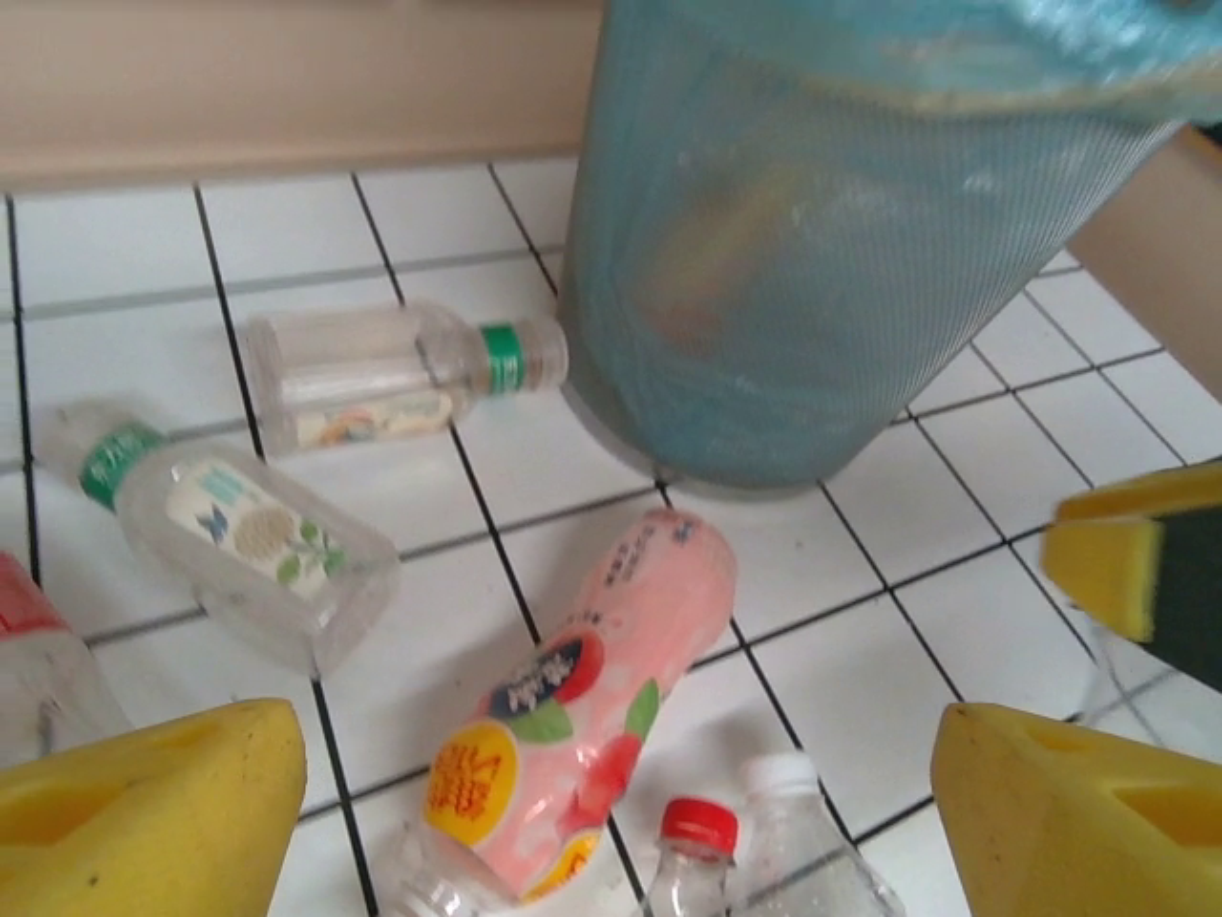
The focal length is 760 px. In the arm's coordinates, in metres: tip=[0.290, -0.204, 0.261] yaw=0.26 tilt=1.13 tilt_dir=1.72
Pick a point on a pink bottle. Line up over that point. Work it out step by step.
Pink bottle: pixel (527, 782)
Going straight down, the gripper lands: below the picture
Error right in the picture ≈ 0.013 m
Error up in the picture ≈ 0.042 m
Picture right, in the arm's axes = (cos(yaw), sin(yaw)) = (cos(0.26), sin(0.26)) = (0.966, 0.257)
Picture up, in the arm's axes = (-sin(yaw), cos(yaw)) = (-0.257, 0.966)
Move = error right × picture right + error up × picture up = 0.013 × (0.966, 0.257) + 0.042 × (-0.257, 0.966) = (0.002, 0.044) m
Goal = tip + move = (0.290, -0.204) + (0.002, 0.044) = (0.292, -0.160) m
Length of the move = √(0.002² + 0.044²) = 0.044 m
Lined up already (within 0.02 m)? 0.044 ≥ 0.02, so no
